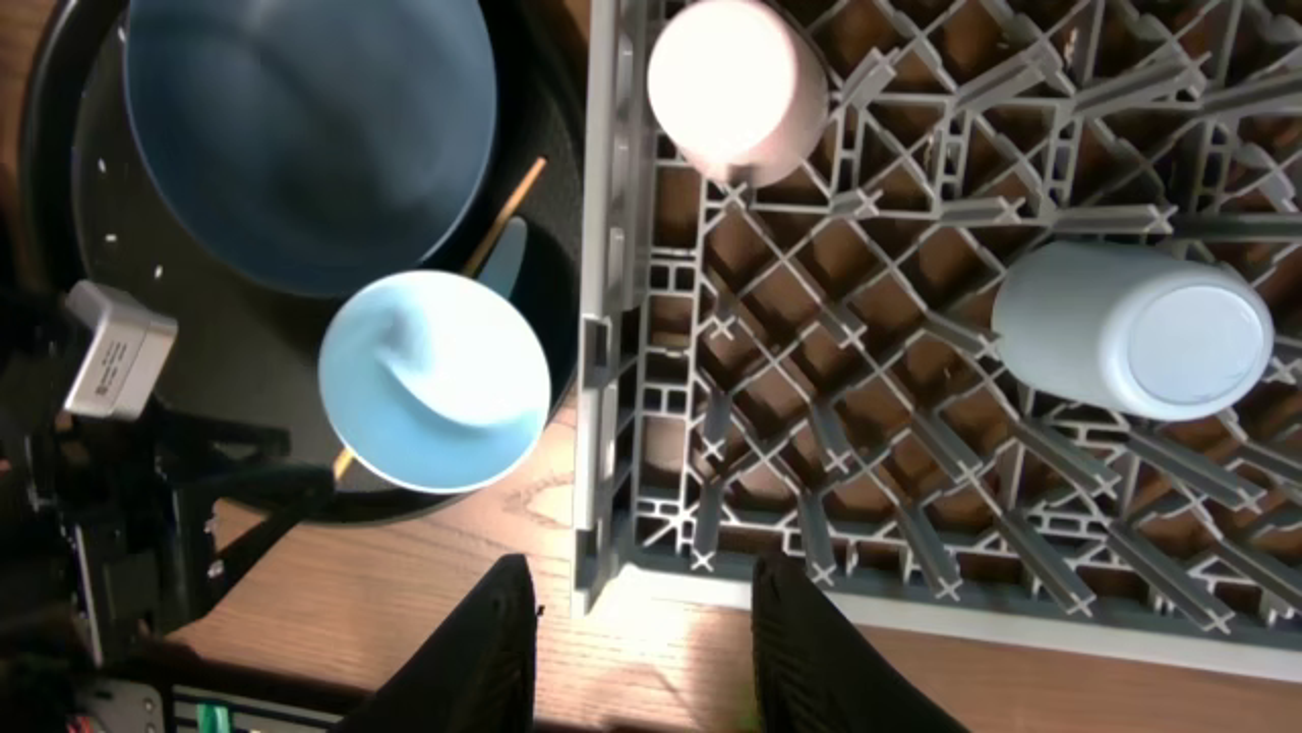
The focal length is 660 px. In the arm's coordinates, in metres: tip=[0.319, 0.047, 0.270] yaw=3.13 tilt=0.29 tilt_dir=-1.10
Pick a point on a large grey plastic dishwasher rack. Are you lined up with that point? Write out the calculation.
Large grey plastic dishwasher rack: at (865, 400)
Spot straight below the gripper: (717, 343)
Error right in the picture ~ 0.081 m
Error up in the picture ~ -0.029 m
Picture right, in the arm's axes = (cos(yaw), sin(yaw)) = (cos(3.13), sin(3.13)) = (-1.000, 0.012)
Picture up, in the arm's axes = (-sin(yaw), cos(yaw)) = (-0.012, -1.000)
Move = error right * picture right + error up * picture up = 0.081 * (-1.000, 0.012) + (-0.029) * (-0.012, -1.000) = (-0.081, 0.030) m
New position = tip + move = (0.319, 0.047) + (-0.081, 0.030) = (0.238, 0.077) m
Distance to move = sqrt((-0.081)**2 + 0.030**2) = 0.086 m
Lined up (within 0.02 m)? 0.086 >= 0.02, so no
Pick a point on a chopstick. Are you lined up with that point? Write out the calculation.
Chopstick: at (481, 253)
Spot straight below the gripper: (717, 343)
Error right in the picture ~ -0.134 m
Error up in the picture ~ 0.048 m
Picture right, in the arm's axes = (cos(yaw), sin(yaw)) = (cos(3.13), sin(3.13)) = (-1.000, 0.012)
Picture up, in the arm's axes = (-sin(yaw), cos(yaw)) = (-0.012, -1.000)
Move = error right * picture right + error up * picture up = -0.134 * (-1.000, 0.012) + 0.048 * (-0.012, -1.000) = (0.133, -0.050) m
New position = tip + move = (0.319, 0.047) + (0.133, -0.050) = (0.452, -0.003) m
Distance to move = sqrt(0.133**2 + (-0.050)**2) = 0.142 m
Lined up (within 0.02 m)? 0.142 >= 0.02, so no
